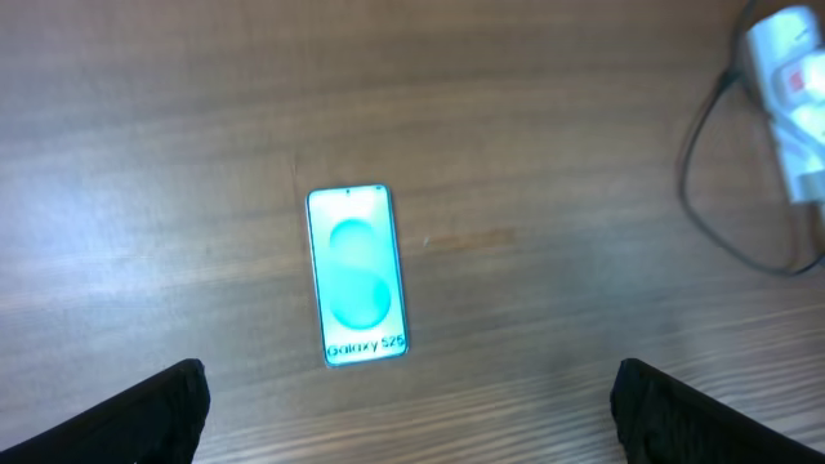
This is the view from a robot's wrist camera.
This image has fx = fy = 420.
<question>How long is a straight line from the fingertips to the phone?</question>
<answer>Looks like 0.26 m.</answer>
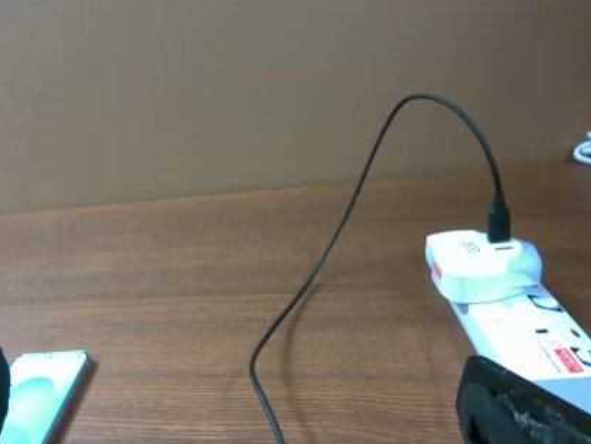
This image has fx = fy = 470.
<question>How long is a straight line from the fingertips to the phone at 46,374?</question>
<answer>Looks like 0.32 m.</answer>
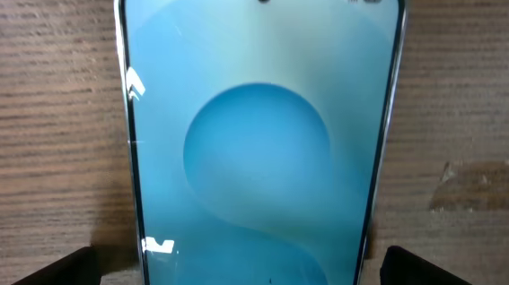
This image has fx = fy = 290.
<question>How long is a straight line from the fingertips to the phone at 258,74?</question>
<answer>Looks like 0.06 m.</answer>
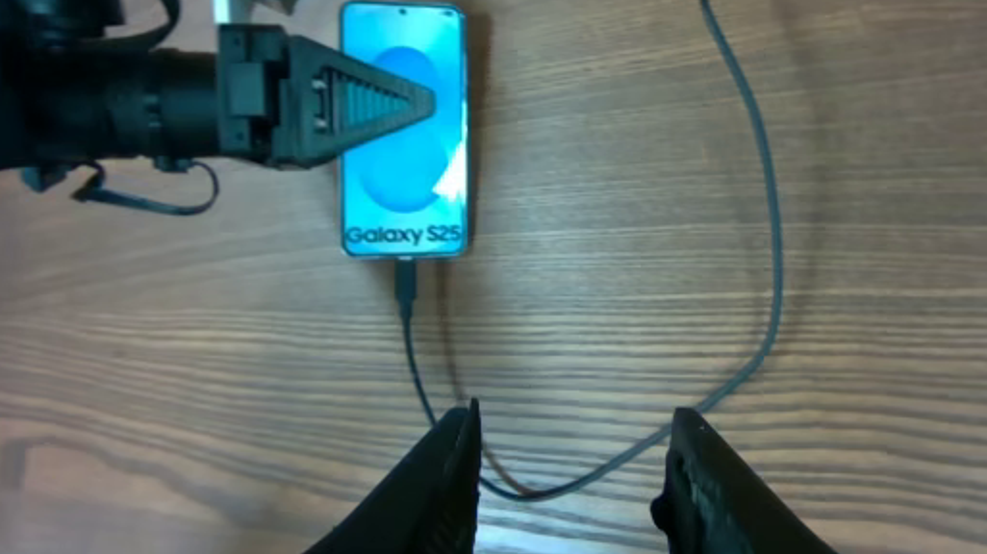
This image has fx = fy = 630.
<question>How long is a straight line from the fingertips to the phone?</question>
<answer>Looks like 0.29 m.</answer>
